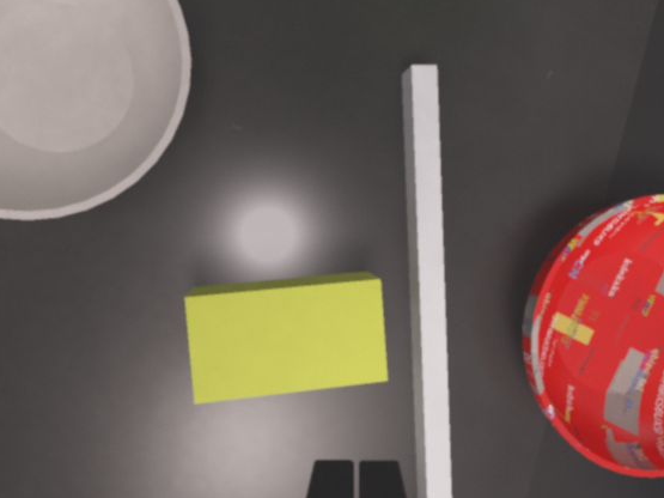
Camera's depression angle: 82 deg
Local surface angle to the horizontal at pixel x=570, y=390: 31 deg
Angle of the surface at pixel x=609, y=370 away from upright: 90 deg
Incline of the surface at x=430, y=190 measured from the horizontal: 0 deg
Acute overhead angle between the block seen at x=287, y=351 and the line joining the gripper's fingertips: 5 deg
